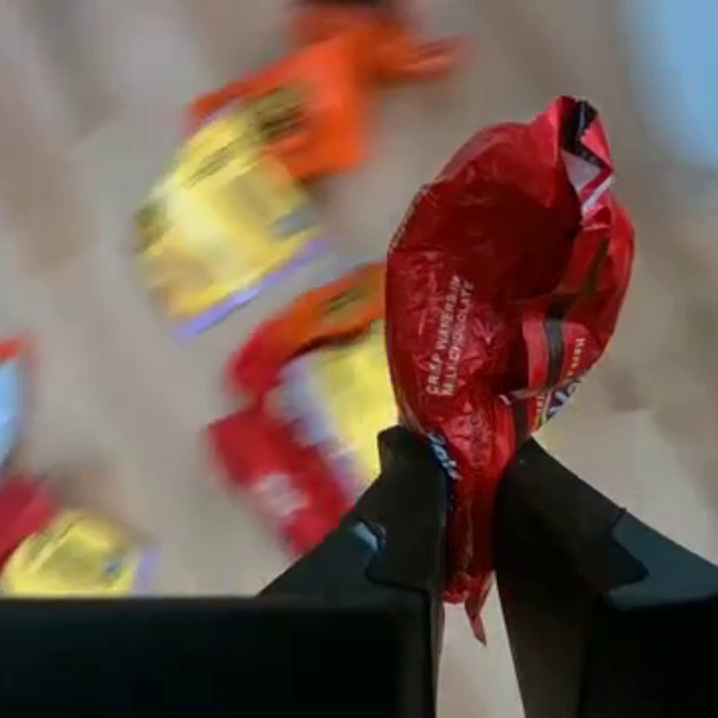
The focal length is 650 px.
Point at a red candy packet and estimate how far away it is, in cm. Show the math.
Position in the image: (513, 246)
Opposite edges: (385, 308), (573, 387)
Size in pixels = √((573 - 385)² + (387 - 308)²) = 204 px
Real size ≈ 2.9 cm
Distance = focal length × real size / size in pixels = 650 × 2.9 / 204 = 9.2 cm
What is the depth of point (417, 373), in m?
0.09
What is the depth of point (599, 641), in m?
0.07
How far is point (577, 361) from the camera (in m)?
0.09
